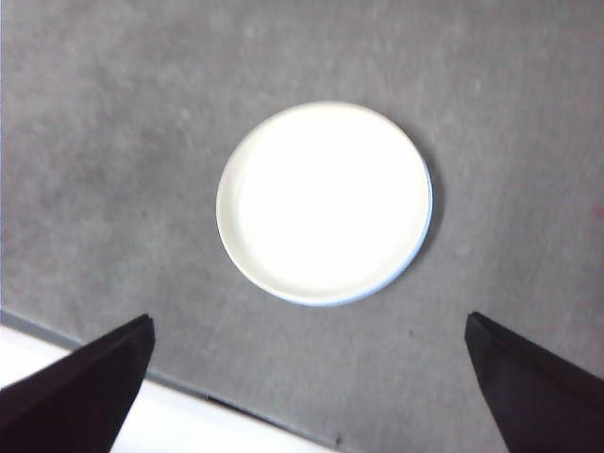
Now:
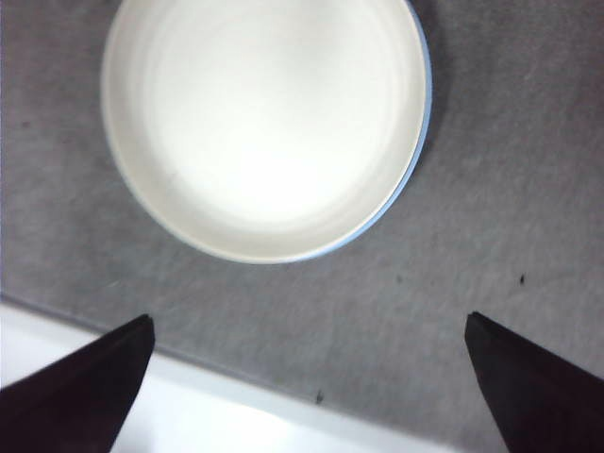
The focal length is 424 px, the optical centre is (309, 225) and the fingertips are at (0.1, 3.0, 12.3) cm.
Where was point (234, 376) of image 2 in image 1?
[265, 420]
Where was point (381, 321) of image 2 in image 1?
[396, 368]
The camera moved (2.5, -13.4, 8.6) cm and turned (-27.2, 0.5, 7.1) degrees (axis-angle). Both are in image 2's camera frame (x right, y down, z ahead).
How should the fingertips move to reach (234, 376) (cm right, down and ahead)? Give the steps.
In image 1: (265, 420)
Lens distortion: small
Corrected for the turn = (265, 420) rotated by (27.2, -0.5, -7.1) degrees = (276, 211)
Parallax in y = 211 - 376 = -165 px
Pixels from centre = 211 - 225 = -14 px
Depth = (focal length * move down - pixels from centre * move ahead) / parallax = (424 * (-13.4) - (-14) * 8.6) / (-165) = (-5681.6 - (-120.4)) / (-165) = -5561.2 / (-165) = 33.7 cm
Right of the camera = (x - centre x) * depth / focal length = (234 - 309) * 33.7 / 424 = -6.0 cm
Down from the camera = (y - centre y) * depth / focal length = (376 - 225) * 33.7 / 424 = 12.0 cm
Offset = (right, down, depth) - fingertips = (-6.0, 12.0, 33.7) - (0.1, 3.0, 12.3) = (-6.1, 9.0, 21.4) cm
Would the fingertips close on that exact spot? no
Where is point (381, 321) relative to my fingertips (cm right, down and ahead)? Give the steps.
In image 1: (396, 368)
Lens distortion: small
Corrected for the turn = (396, 368) rotated by (27.2, -0.5, -7.1) degrees = (393, 150)
Parallax in y = 150 - 321 = -171 px
Pixels from centre = 150 - 225 = -75 px
Depth = (focal length * move down - pixels from centre * move ahead) / parallax = (424 * (-13.4) - (-75) * 8.6) / (-171) = (-5681.6 - (-645)) / (-171) = -5036.6 / (-171) = 29.5 cm
Right of the camera = (x - centre x) * depth / focal length = (381 - 309) * 29.5 / 424 = 5.0 cm
Down from the camera = (y - centre y) * depth / focal length = (321 - 225) * 29.5 / 424 = 6.7 cm
Offset = (right, down, depth) - fingertips = (5.0, 6.7, 29.5) - (0.1, 3.0, 12.3) = (4.9, 3.7, 17.2) cm
Would the fingertips close on that exact spot? no
